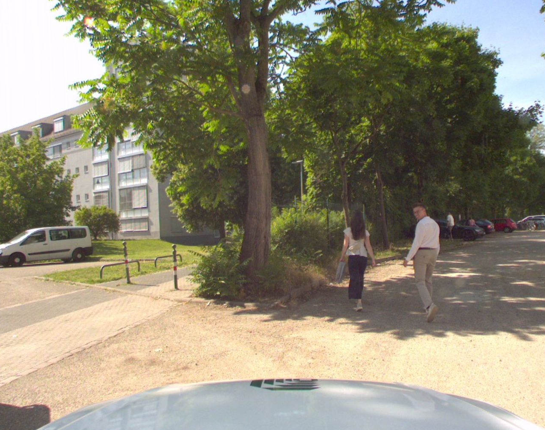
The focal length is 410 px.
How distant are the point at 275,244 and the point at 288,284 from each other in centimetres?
237

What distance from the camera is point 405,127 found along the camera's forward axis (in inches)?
637

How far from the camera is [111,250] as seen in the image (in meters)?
28.5

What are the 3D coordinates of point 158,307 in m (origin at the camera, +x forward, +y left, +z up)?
(7.76, 2.13, -1.71)

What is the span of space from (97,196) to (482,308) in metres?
44.3

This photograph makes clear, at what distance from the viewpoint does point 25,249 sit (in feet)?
67.2

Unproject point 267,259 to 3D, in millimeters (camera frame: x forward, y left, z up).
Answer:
(8693, 117, -923)

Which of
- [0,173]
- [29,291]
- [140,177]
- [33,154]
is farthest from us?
[140,177]

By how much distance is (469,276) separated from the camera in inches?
397

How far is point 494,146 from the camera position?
19.2 m

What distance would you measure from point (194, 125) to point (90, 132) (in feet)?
9.79

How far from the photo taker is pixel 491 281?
30.4ft

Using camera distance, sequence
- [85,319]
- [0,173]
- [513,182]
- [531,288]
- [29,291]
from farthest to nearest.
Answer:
1. [513,182]
2. [0,173]
3. [29,291]
4. [531,288]
5. [85,319]

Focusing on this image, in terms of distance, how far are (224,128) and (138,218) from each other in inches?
1254

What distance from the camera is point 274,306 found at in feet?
23.8

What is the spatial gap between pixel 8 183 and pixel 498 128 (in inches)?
1143

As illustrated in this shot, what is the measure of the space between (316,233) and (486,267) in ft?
16.4

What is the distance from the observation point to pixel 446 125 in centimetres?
1639

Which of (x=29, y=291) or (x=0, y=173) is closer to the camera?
(x=29, y=291)

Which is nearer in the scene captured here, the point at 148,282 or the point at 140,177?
the point at 148,282

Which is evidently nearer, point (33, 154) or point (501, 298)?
point (501, 298)

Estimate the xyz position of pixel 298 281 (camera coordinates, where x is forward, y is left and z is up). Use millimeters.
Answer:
(8736, -555, -1395)

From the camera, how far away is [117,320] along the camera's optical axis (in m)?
6.85
